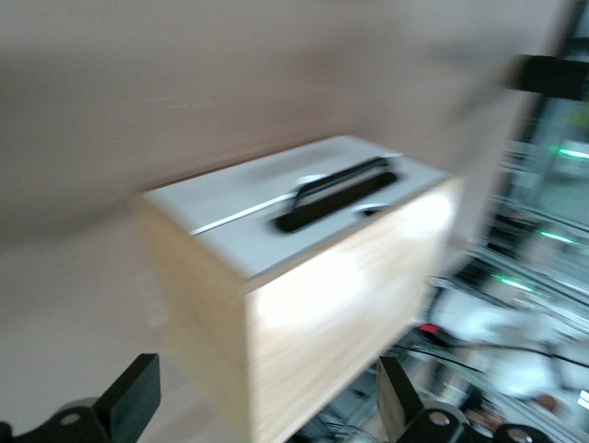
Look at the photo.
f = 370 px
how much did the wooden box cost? can't tell from the photo
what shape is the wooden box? It's a rectangular box with flat sides.
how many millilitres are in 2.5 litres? There are 2500 millilitres in 2.5 litres.
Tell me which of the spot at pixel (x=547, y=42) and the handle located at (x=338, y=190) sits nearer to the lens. handle located at (x=338, y=190)
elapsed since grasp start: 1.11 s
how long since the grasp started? 1.11 s
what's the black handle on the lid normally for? lifting or pulling the lid
